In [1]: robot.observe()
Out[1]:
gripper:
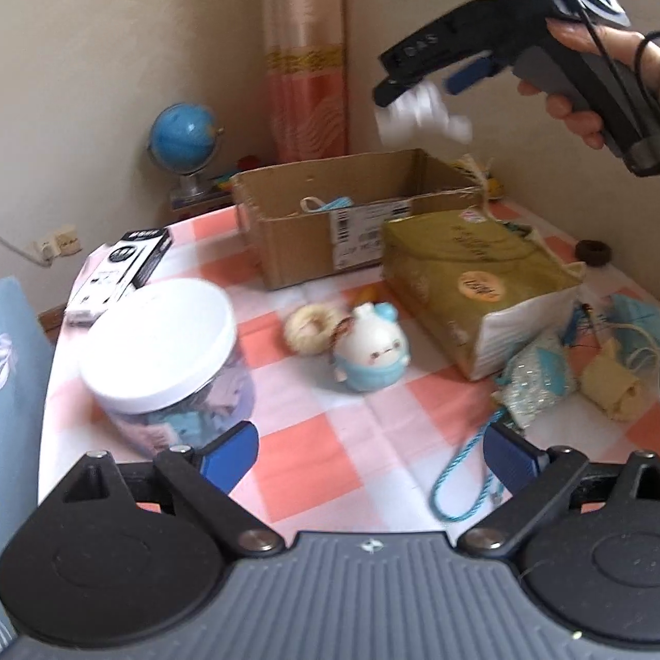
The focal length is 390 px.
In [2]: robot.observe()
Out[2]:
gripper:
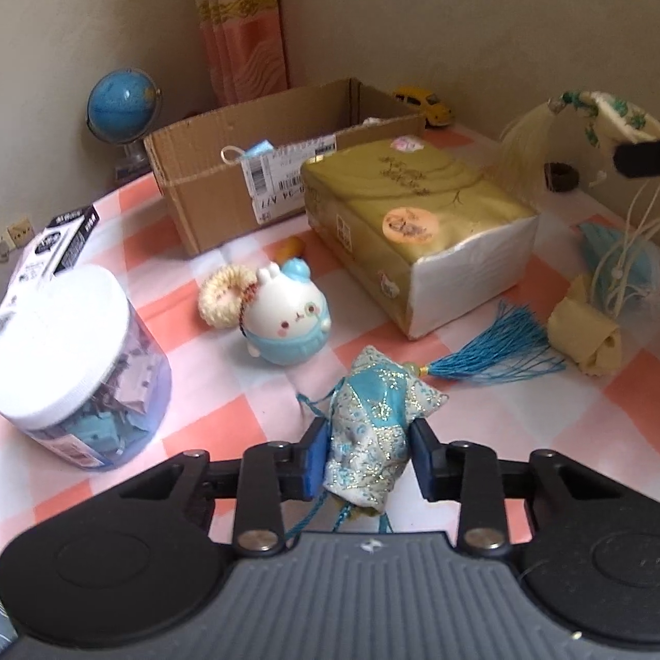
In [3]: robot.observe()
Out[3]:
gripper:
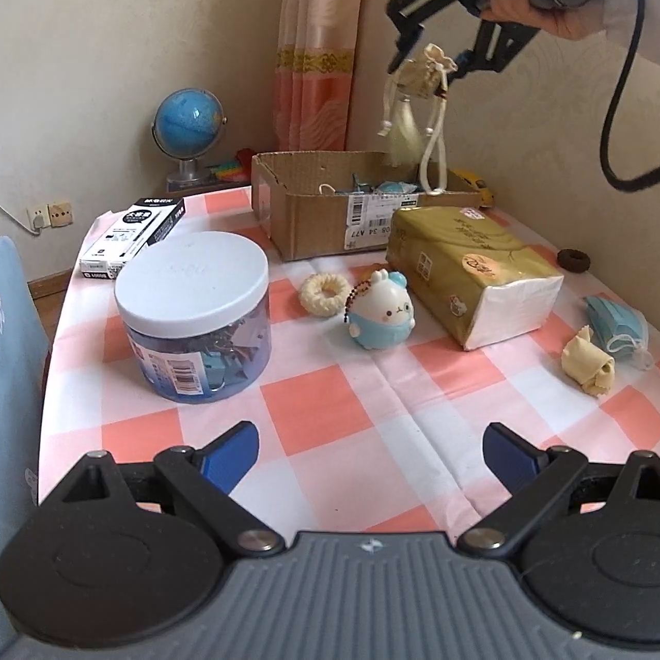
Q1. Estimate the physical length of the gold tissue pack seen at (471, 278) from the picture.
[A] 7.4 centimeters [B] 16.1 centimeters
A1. B

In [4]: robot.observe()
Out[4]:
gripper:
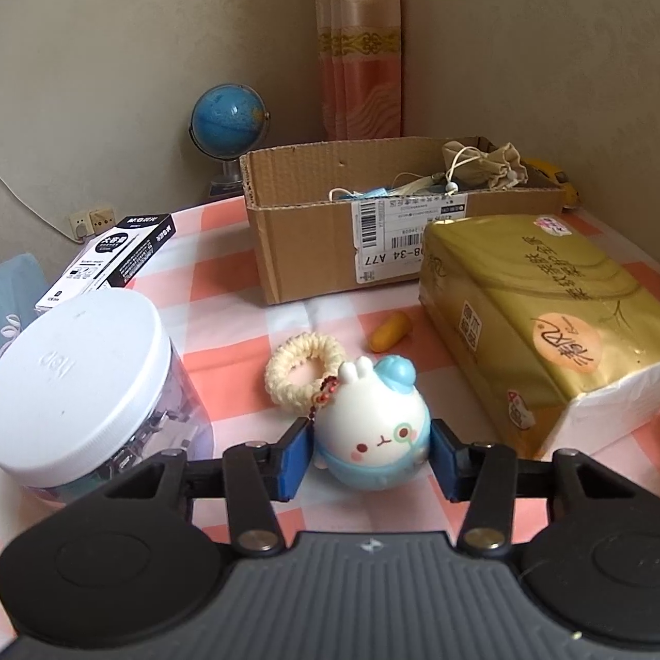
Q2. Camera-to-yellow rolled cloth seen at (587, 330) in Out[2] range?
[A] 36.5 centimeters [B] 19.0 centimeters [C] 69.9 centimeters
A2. B

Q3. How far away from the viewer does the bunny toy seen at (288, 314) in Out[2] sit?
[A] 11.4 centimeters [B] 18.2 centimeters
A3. B

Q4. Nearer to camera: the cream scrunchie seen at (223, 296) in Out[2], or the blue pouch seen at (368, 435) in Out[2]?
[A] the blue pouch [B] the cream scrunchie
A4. A

